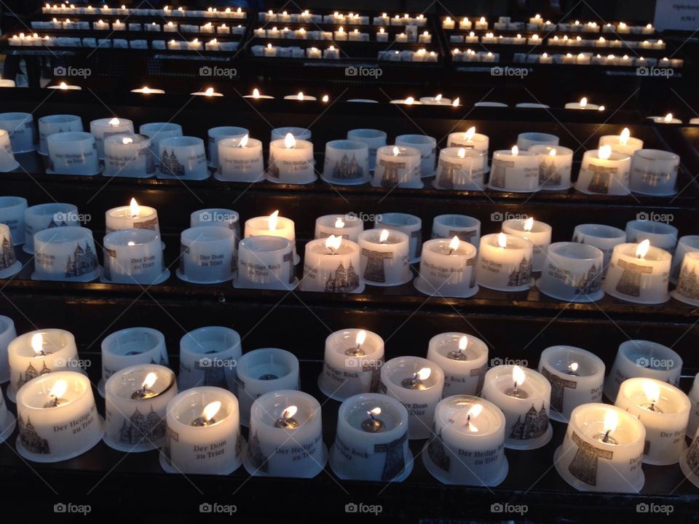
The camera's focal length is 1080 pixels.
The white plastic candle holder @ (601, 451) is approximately 6.3 cm in width.
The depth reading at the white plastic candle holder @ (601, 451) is 69.9 cm.
